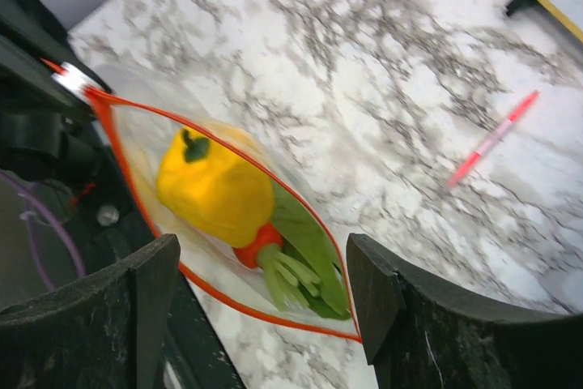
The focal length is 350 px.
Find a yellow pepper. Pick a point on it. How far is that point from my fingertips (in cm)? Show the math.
Where the fingertips would meet: at (263, 240), depth ~ 14.9 cm
Yellow pepper: at (213, 188), depth ~ 21.5 cm
Forward = object depth - fingertip depth = 21.5 - 14.9 = 6.6 cm
Right of the fingertips ~ -3.4 cm
Down from the fingertips ~ -2.4 cm
Straight-line distance = sqrt(forward**2 + right**2 + down**2) = sqrt(6.6**2 + (-3.4)**2 + (-2.4)**2) = 7.8 cm
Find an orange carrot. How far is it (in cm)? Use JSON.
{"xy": [268, 241], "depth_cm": 25.8}
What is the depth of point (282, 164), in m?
0.424
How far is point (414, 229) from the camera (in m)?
0.368
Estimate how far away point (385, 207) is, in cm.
38.1
